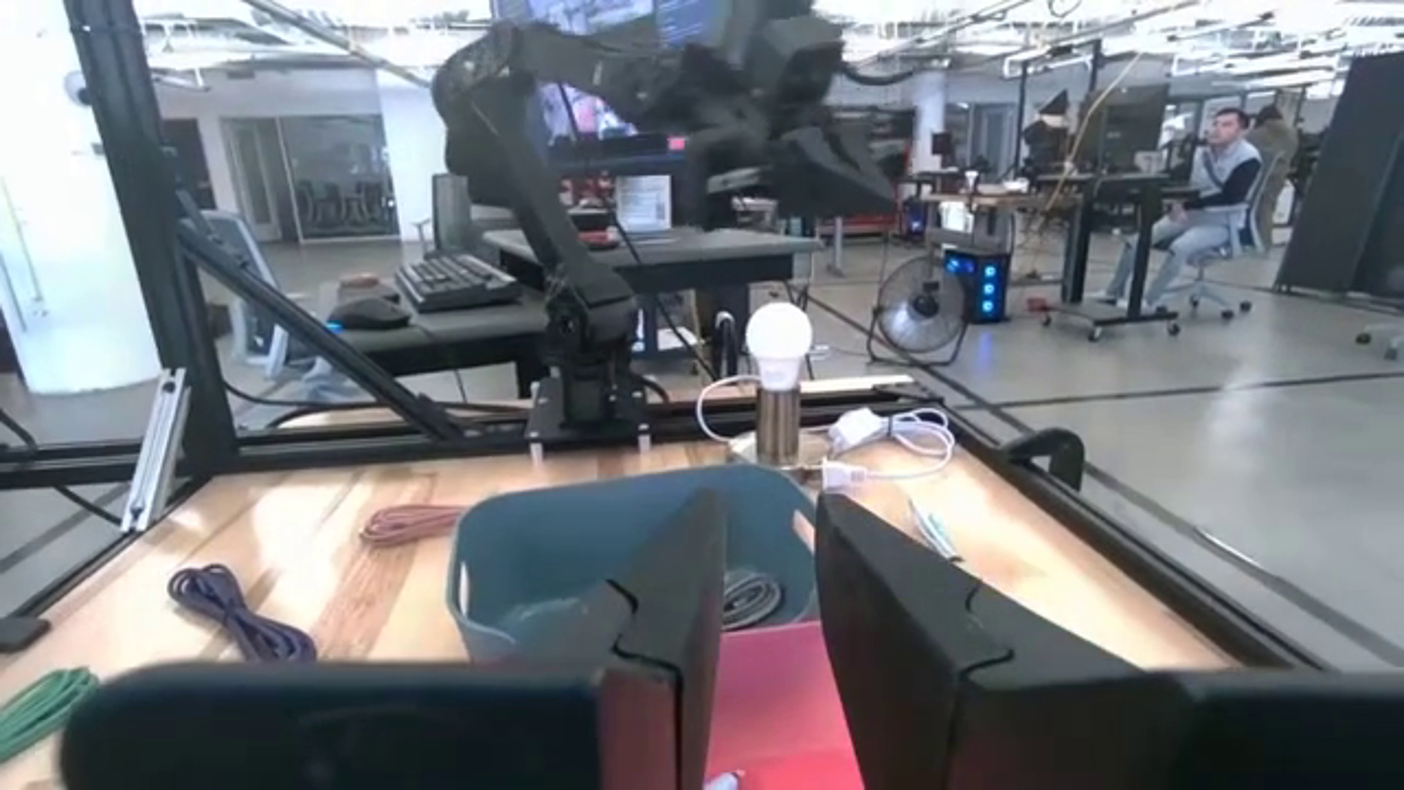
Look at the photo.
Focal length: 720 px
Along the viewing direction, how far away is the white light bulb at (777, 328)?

Approx. 607 millimeters.

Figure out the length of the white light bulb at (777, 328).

Approx. 74 millimeters.

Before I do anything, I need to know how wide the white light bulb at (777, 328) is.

Approx. 53 millimeters.

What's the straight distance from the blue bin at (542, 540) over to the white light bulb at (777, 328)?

Approx. 270 millimeters.

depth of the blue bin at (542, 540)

Approx. 454 millimeters.

